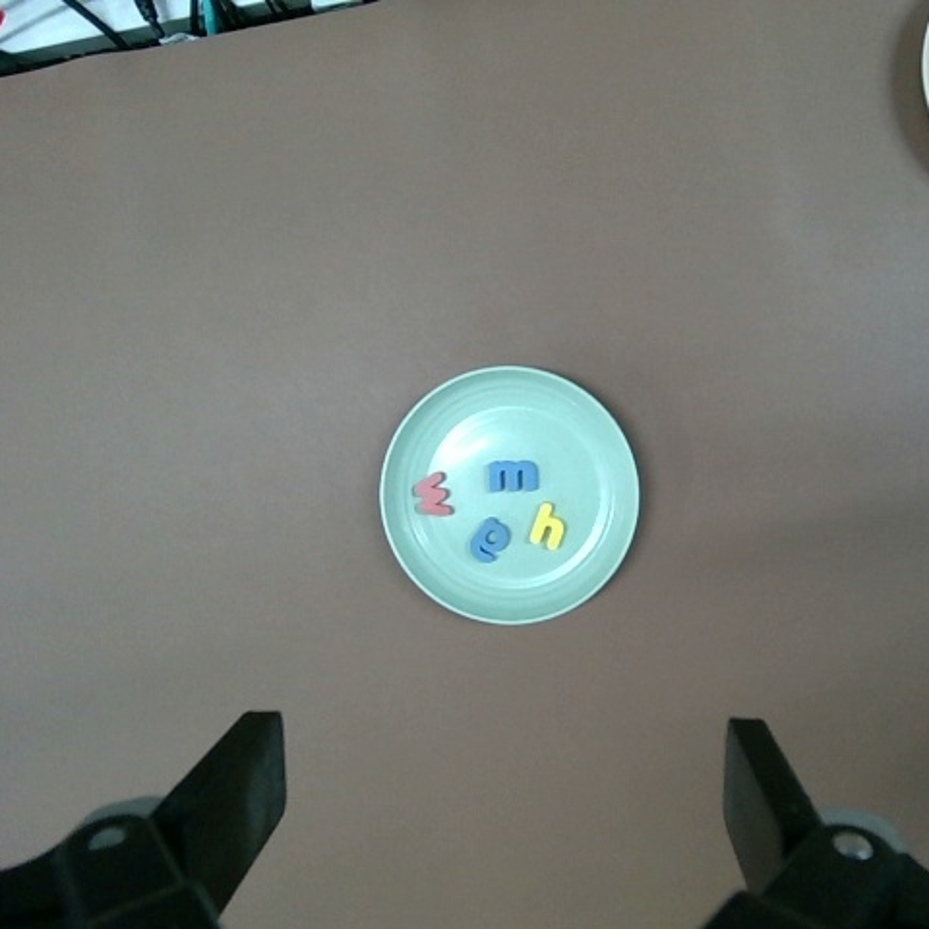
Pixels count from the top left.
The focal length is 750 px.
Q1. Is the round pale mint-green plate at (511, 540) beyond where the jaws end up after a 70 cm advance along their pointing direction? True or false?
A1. false

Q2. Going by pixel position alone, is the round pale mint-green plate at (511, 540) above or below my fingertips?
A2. above

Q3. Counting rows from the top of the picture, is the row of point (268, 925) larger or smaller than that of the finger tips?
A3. larger

